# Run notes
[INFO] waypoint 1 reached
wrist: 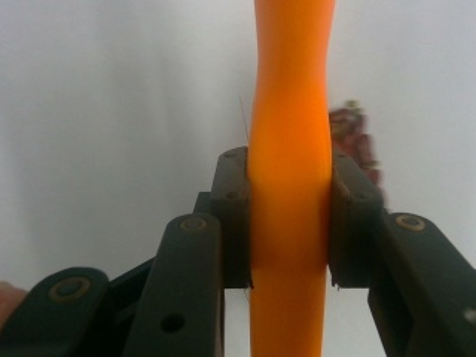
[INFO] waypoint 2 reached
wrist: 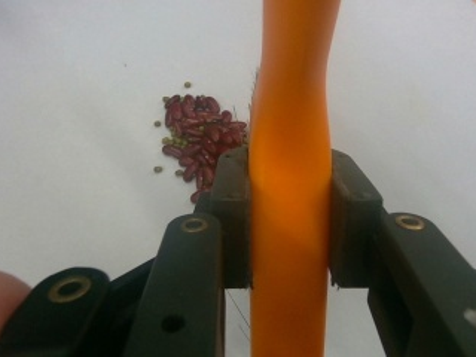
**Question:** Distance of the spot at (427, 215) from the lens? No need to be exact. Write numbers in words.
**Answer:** eight inches

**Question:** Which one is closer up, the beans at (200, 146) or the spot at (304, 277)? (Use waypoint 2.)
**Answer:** the spot at (304, 277)

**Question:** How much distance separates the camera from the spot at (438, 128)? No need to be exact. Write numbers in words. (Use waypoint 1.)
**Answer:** seven inches

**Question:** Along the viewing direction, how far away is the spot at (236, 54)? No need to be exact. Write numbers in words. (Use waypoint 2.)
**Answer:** eleven inches

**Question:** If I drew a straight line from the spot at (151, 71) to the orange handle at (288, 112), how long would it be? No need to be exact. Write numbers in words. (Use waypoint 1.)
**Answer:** four inches

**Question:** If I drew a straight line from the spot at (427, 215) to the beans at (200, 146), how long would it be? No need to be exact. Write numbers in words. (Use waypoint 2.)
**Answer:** six inches

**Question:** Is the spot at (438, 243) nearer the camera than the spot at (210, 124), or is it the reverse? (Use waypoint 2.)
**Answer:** the spot at (438, 243)

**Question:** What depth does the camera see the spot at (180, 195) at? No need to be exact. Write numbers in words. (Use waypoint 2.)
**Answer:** nine inches

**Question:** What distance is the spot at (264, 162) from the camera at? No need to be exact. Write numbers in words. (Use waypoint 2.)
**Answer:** three inches

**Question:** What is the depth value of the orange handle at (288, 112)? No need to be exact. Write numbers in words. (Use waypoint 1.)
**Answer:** three inches

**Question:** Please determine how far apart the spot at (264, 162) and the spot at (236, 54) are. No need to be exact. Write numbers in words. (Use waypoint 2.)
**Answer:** nine inches

